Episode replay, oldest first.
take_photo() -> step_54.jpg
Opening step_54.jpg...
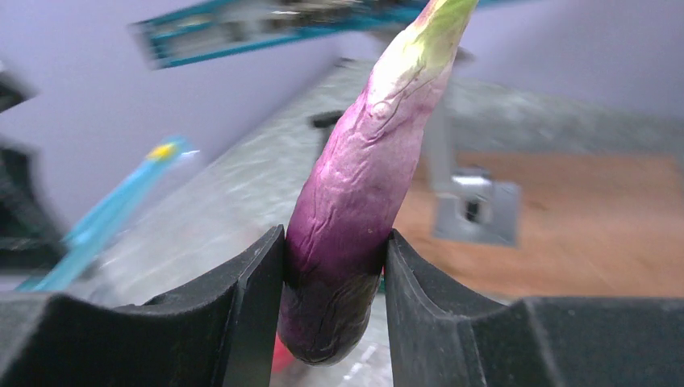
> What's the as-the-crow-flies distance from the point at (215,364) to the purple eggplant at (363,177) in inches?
2.7 in.
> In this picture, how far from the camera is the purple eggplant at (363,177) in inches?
4.6 in.
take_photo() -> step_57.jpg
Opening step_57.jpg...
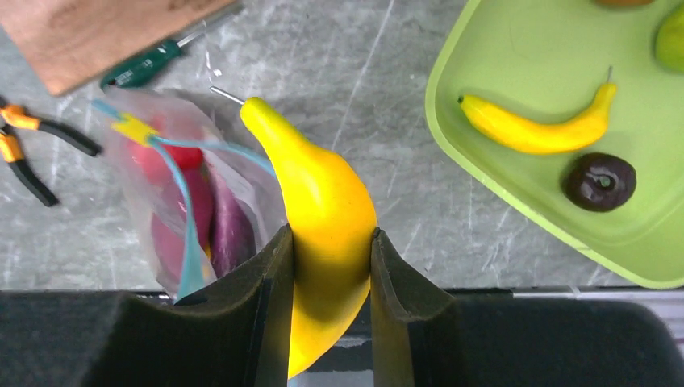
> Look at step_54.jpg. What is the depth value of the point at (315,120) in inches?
27.5 in.
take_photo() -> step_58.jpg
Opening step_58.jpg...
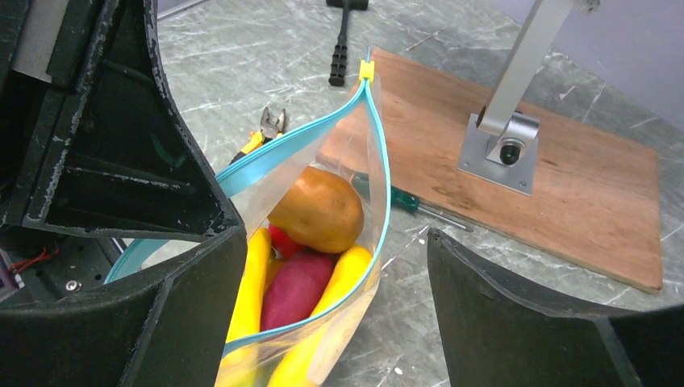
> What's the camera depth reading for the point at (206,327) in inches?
4.2 in.
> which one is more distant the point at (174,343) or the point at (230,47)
The point at (230,47).
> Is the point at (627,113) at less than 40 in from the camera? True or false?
True.
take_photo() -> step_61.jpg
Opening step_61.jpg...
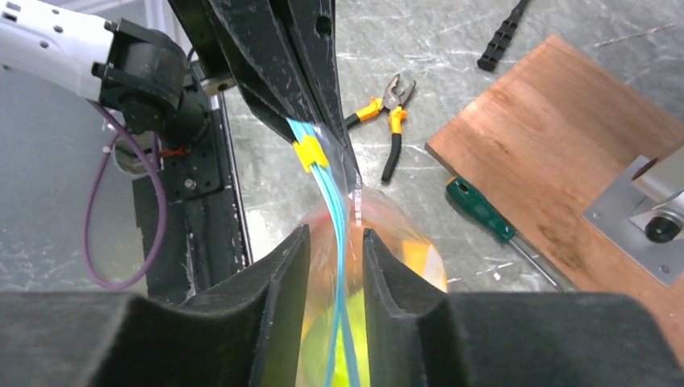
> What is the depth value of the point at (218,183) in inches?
16.8 in.
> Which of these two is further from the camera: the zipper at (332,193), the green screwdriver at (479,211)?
The green screwdriver.
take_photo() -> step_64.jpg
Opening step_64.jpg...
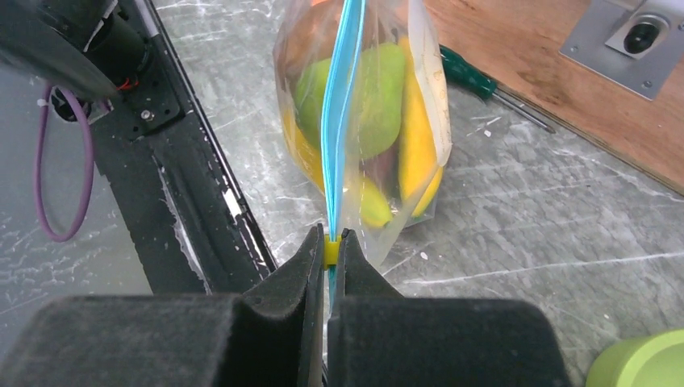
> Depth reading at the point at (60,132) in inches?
15.8 in.
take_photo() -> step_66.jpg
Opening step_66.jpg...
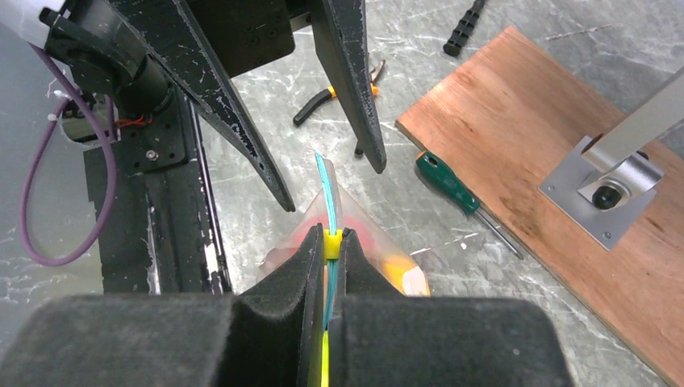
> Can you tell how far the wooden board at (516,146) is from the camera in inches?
16.4 in.
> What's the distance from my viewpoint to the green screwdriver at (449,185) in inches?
15.3 in.
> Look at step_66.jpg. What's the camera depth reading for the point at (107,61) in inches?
12.4 in.
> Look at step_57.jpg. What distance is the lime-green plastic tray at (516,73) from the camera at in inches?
14.3 in.
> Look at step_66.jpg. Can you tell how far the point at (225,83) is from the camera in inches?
5.1 in.
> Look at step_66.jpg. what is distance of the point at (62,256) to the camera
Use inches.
14.5 in.
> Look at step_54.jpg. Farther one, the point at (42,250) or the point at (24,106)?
The point at (24,106).
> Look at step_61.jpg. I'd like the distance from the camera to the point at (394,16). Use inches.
19.2 in.
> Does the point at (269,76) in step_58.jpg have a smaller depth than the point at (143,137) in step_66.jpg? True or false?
False.
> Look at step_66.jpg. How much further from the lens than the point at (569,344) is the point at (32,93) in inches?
2.8 in.
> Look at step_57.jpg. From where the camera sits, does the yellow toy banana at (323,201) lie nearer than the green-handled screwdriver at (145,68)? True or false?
True.
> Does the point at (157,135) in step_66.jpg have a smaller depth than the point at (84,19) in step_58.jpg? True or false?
False.
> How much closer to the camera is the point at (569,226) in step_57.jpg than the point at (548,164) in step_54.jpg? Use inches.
2.6 in.
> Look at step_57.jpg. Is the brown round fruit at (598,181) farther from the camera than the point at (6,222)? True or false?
False.
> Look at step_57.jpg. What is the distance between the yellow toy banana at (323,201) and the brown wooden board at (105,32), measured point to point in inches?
13.7 in.
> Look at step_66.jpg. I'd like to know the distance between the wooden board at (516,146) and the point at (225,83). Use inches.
14.9 in.
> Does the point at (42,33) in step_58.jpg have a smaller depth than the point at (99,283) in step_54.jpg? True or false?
True.
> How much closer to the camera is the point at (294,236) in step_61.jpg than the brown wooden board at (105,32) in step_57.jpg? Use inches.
8.0 in.
